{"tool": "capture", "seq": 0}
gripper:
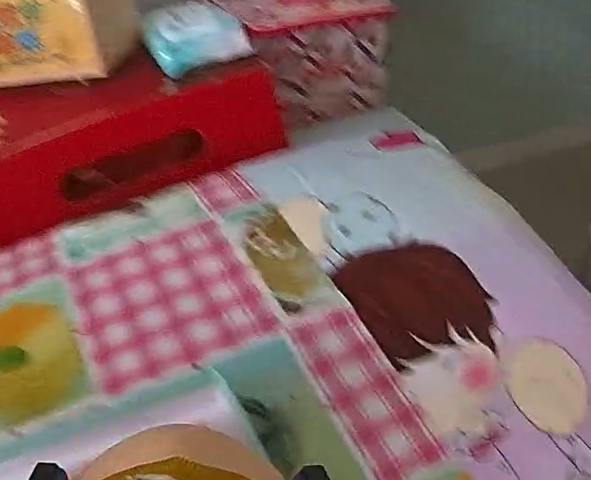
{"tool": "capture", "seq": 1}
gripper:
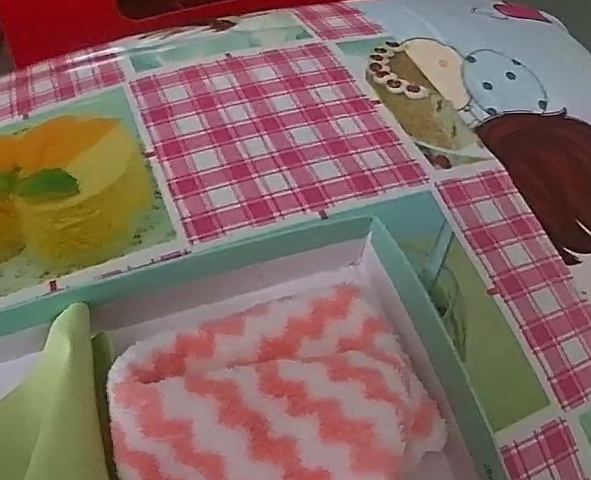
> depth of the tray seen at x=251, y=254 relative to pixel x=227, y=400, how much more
Approximately 0.053 meters
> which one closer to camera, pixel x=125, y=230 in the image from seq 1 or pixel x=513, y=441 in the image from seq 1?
Pixel x=513, y=441 in the image from seq 1
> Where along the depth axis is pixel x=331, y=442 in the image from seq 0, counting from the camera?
Approximately 0.284 meters
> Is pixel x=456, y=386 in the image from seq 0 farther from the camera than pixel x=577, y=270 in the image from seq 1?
Yes
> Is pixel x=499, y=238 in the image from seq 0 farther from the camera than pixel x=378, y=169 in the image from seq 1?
Yes
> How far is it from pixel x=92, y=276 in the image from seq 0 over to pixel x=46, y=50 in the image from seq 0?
Approximately 0.292 meters
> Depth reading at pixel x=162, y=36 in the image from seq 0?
Approximately 0.530 meters
